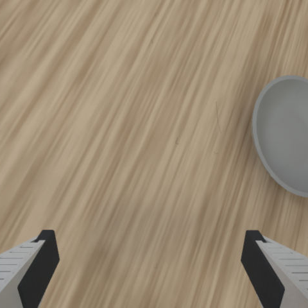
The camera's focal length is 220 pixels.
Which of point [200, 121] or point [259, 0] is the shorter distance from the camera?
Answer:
point [200, 121]
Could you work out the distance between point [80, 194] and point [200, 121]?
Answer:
3.6 inches
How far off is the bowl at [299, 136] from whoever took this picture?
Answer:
6.9 inches
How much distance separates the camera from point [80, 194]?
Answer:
4.8 inches
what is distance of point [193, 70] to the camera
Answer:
6.2 inches
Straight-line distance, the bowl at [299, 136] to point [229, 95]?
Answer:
2.6 inches
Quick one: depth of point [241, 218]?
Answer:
6.0 inches
